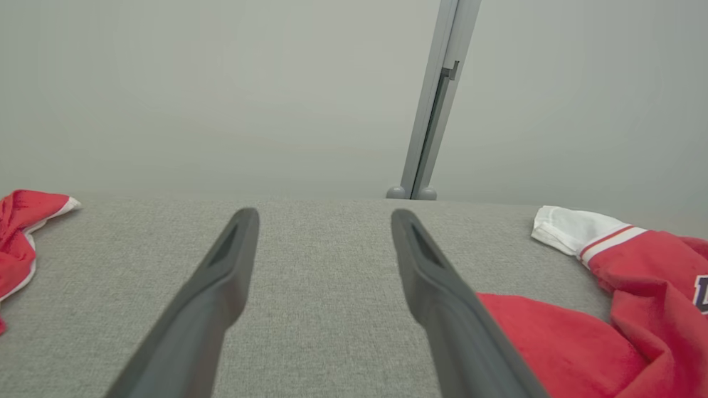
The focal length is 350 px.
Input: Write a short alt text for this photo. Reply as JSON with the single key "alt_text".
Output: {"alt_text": "Two gripper fingers above a grey textured surface, with red and white fabric at the left and right edges and a pale wall behind."}
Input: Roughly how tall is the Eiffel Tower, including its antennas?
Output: The Eiffel Tower is about 330 metres tall.
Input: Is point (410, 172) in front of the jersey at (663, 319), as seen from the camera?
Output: no
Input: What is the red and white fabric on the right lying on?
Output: It is lying on a grey textured surface.
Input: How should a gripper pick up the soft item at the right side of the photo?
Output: Pinch a raised fold of the fabric gently and lift it slowly so that it doesn't slip or snag.
